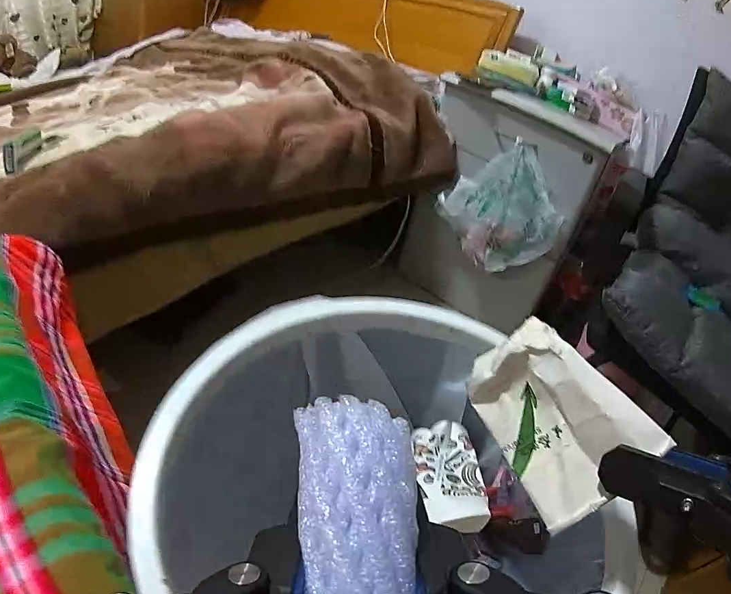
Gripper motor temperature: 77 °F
1. hey which is further back, the spot at (604,420) or the spot at (508,434)
Answer in JSON.
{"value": "spot at (508,434)"}
2. If you measured straight from the spot at (604,420) to the spot at (429,467) with a ruler, what would you get in inches? Answer in JSON.
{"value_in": 5.0}
3. How far back from the lens is the white bin near (145,487) in inches? Answer in JSON.
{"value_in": 5.4}
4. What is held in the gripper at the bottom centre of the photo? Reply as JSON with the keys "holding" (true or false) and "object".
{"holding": true, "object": "something covered in clear bubble wrap"}
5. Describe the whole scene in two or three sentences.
This is a cluttered bedroom, with a round, white-rimmed bin in the foreground that has a patterned paper cup and other rubbish inside. Behind it are a bed with a brown blanket and a bedside cabinet with a plastic bag hanging from it. A dark padded chair stands on the right, and a brightly coloured plaid cloth is on the left.
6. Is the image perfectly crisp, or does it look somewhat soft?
The image looks somewhat soft, with fine details smeared.
7. depth of the spot at (297,532)
In inches, please. Answer in JSON.
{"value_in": 3.3}
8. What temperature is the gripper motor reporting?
The gripper motor is reporting 77 °F.
